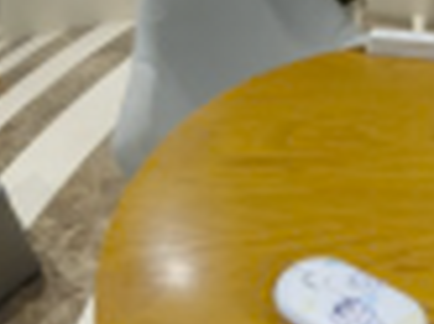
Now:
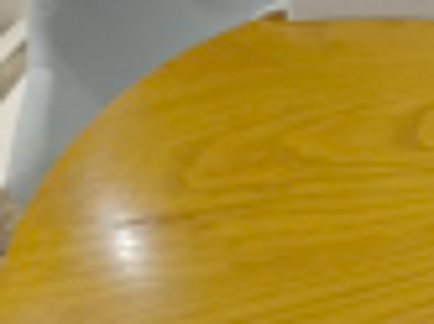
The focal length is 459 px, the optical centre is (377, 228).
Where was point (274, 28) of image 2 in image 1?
[356, 57]
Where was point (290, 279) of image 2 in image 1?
[352, 202]
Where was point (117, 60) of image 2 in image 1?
[213, 71]
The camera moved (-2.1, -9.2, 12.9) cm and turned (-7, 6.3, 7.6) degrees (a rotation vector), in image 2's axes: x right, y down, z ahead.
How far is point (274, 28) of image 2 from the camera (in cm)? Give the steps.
Same point in image 1: (356, 57)
Lens distortion: too large to triangulate
Depth by eye ≈ 47.0 cm
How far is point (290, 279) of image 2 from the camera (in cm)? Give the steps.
Same point in image 1: (352, 202)
Lens distortion: small
Corrected for the turn = (352, 202) rotated by (7, -6.3, -7.6) degrees = (293, 152)
Shift in y = 152 − 279 = -127 px
Pixels from centre = 152 − 228 = -76 px
Depth = (focal length × move down − pixels from centre × move ahead) / shift = (459 × (-9.2) − (-76) × 12.9) / (-127) = (-4222.8 − (-980.4)) / (-127) = -3242.4 / (-127) = 25.5 cm
